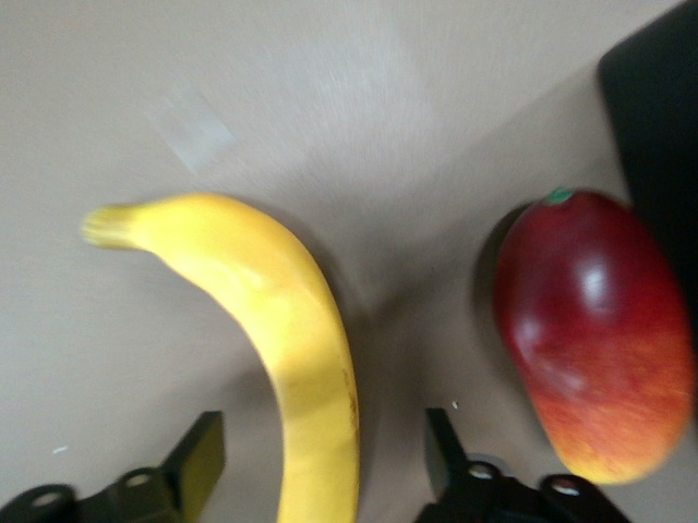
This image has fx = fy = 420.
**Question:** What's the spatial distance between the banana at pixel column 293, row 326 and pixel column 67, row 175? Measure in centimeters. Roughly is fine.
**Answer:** A straight line from the banana at pixel column 293, row 326 to pixel column 67, row 175 would be 12 centimeters long.

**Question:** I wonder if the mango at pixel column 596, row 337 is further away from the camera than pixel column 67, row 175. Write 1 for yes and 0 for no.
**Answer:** 0

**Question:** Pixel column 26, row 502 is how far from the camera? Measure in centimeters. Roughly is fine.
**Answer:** Pixel column 26, row 502 sits 10 centimeters from the camera.

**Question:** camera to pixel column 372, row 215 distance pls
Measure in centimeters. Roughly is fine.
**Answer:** From the lens, pixel column 372, row 215 is about 18 centimeters away.

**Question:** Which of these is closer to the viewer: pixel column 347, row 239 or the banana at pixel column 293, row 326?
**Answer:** In the comparison between pixel column 347, row 239 and the banana at pixel column 293, row 326, the closer to the camera is the banana at pixel column 293, row 326.

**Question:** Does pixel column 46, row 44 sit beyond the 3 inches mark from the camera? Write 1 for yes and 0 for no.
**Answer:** 1

